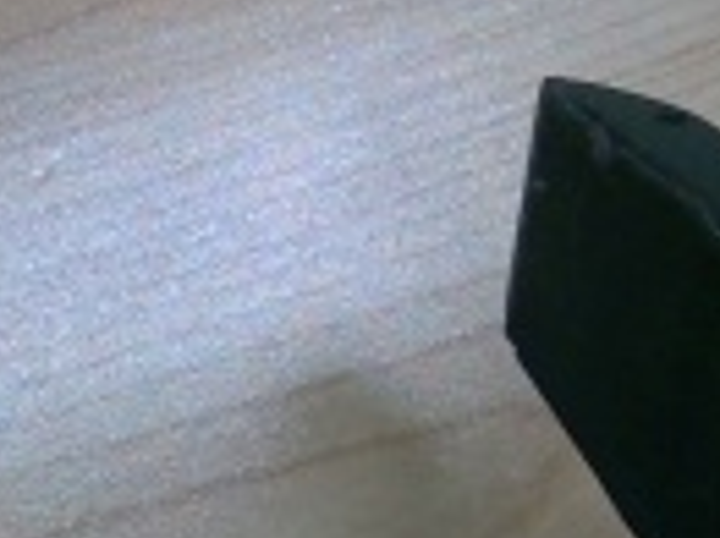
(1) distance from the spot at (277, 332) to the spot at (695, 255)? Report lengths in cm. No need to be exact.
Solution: Straight-line distance, the spot at (277, 332) to the spot at (695, 255): 4 cm.
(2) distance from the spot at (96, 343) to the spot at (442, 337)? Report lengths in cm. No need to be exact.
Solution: Straight-line distance, the spot at (96, 343) to the spot at (442, 337): 4 cm.
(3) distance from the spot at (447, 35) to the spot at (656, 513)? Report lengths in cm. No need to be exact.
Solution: Straight-line distance, the spot at (447, 35) to the spot at (656, 513): 7 cm.
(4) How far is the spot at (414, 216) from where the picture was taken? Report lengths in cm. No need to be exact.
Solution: Along the camera's viewing axis, the spot at (414, 216) is 13 cm out.
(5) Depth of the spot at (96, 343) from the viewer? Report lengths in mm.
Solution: In camera coordinates, the spot at (96, 343) has a depth of 109 mm.
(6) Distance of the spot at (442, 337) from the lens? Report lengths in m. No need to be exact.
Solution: The camera sees the spot at (442, 337) at a depth of 0.12 m.
